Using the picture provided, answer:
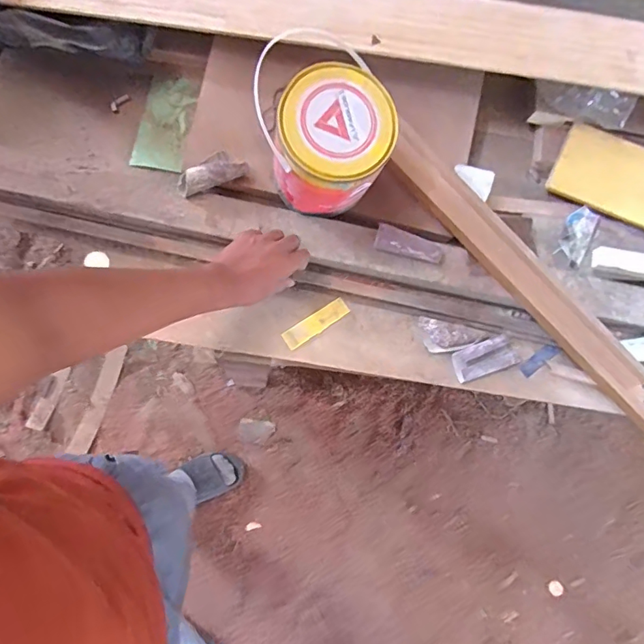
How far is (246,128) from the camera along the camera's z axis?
0.77 m

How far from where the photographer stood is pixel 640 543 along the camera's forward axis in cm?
146.1

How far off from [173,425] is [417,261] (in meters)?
0.92

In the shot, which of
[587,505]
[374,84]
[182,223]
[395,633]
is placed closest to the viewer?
[374,84]

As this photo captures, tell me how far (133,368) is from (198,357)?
0.28 m

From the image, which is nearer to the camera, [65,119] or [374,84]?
[374,84]

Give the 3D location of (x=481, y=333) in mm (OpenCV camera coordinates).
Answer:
(246, 18, 748)

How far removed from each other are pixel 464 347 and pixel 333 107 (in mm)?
394

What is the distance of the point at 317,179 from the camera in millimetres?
603

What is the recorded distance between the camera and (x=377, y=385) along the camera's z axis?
4.748 feet

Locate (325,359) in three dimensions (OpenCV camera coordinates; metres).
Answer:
(0.005, 0.056, 0.726)

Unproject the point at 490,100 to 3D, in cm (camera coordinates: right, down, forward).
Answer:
(29.5, -38.7, 84.5)

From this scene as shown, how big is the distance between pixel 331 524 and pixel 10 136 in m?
1.17

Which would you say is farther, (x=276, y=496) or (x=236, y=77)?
(x=276, y=496)

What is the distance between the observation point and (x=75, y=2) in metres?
0.70

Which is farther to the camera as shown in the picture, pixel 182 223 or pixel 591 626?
pixel 591 626

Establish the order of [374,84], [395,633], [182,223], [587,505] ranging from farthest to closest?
[587,505] > [395,633] > [182,223] > [374,84]

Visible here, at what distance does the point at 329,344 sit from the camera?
0.73 meters

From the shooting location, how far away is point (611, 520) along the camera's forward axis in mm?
1457

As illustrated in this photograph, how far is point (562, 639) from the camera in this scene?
136.5 cm

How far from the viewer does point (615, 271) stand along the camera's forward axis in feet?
2.47

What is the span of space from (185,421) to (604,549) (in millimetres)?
1296

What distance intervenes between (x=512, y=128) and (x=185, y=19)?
0.57 m
